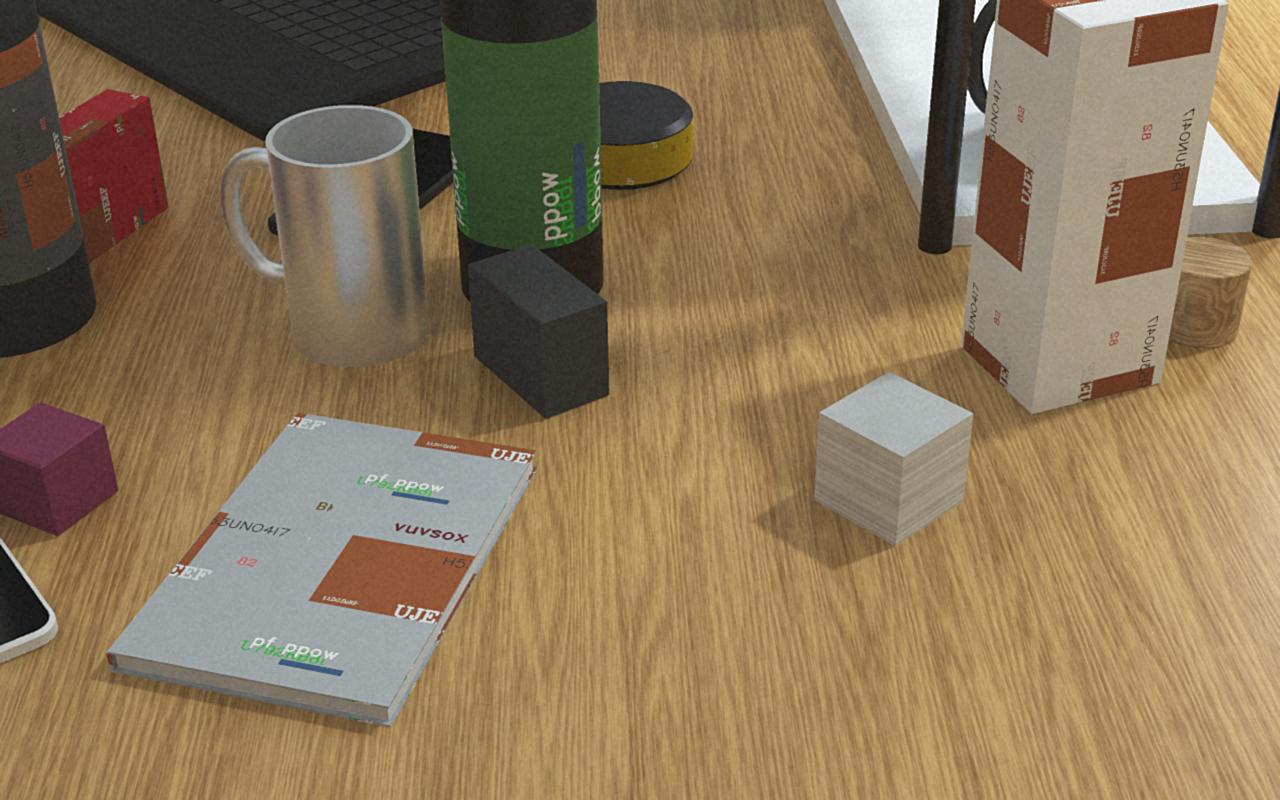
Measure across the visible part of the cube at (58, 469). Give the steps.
True size ≈ 5.6 cm
Edge pixels: (58, 535), (59, 409)
Size in the image = √((59 − 58)² + (535 − 409)²) = 126 px
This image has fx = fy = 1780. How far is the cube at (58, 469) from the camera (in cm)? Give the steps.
Depth = focal length × true size / size in the image = 1780 × 5.6 / 126 = 79.1 cm
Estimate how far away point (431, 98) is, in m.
1.153
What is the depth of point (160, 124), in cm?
112.3
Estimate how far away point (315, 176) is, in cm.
82.5
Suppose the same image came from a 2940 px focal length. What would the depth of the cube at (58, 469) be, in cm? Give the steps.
Depth = focal length × true size / size in the image = 2940 × 5.6 / 126 = 130.7 cm
